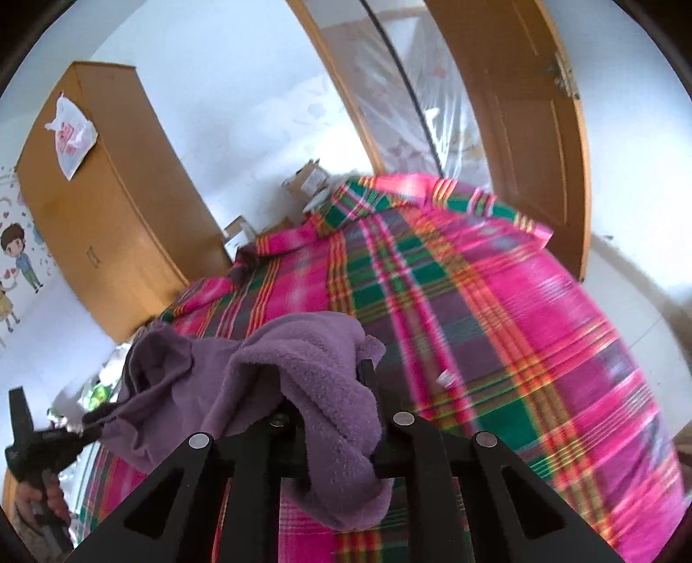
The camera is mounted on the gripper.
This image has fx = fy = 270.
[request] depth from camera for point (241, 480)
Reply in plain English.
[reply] Measured from the camera, point (241, 480) is 5.1 centimeters away.
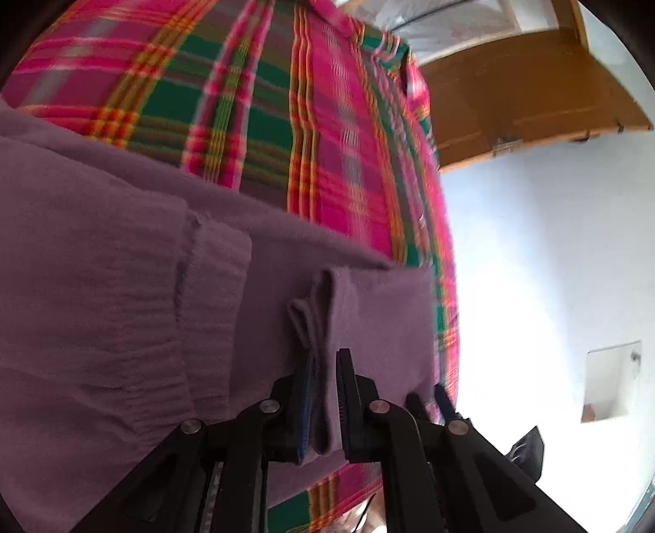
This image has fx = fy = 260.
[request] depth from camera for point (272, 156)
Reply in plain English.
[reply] Measured from the camera, point (272, 156) is 17.8 centimeters away.
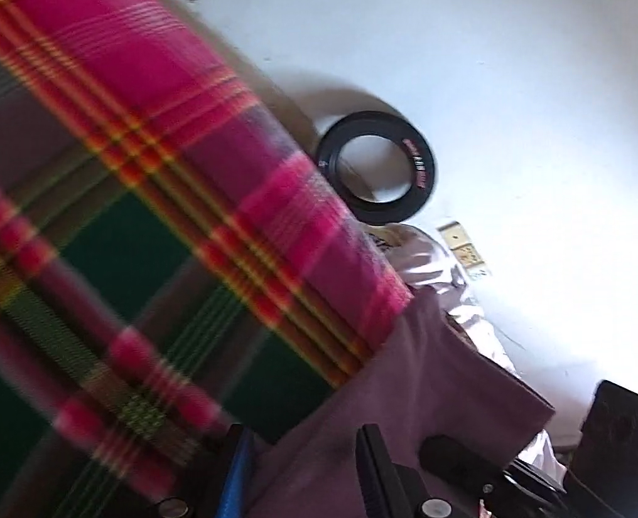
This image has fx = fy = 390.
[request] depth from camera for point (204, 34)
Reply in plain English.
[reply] Measured from the camera, point (204, 34) is 119.9 centimeters away.
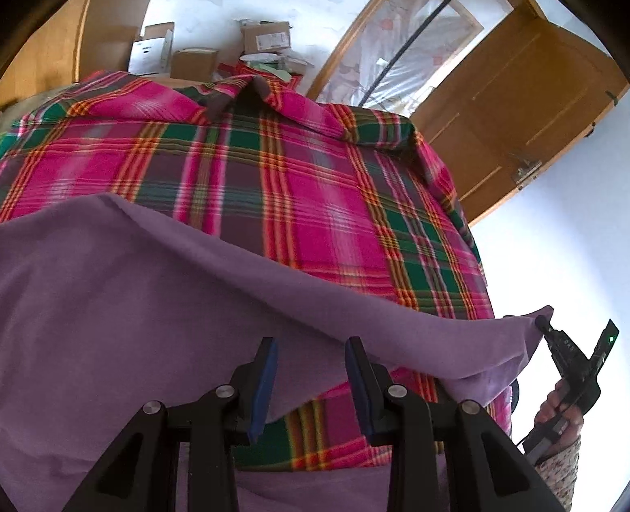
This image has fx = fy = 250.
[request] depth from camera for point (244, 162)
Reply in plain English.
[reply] Measured from the camera, point (244, 162) is 23.1 centimeters away.
